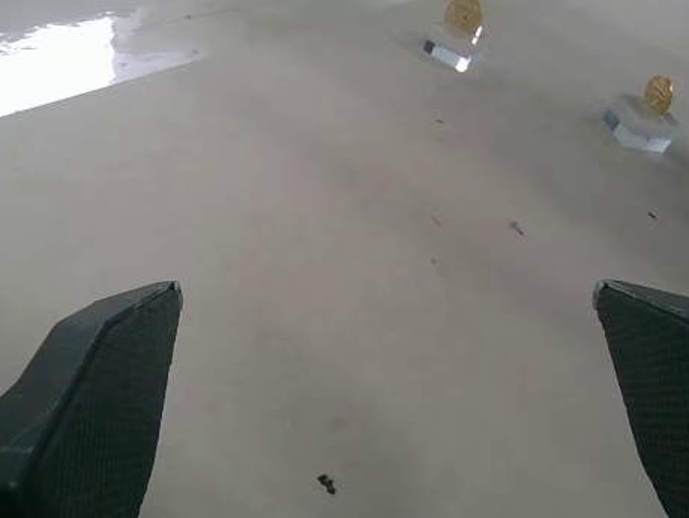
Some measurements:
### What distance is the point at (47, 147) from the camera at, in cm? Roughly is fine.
21 cm

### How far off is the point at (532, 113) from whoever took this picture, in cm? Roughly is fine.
34 cm

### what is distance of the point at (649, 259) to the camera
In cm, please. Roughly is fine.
26 cm

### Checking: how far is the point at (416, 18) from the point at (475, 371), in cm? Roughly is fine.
29 cm

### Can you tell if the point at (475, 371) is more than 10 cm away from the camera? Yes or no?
Yes

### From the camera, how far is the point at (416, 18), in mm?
399 mm

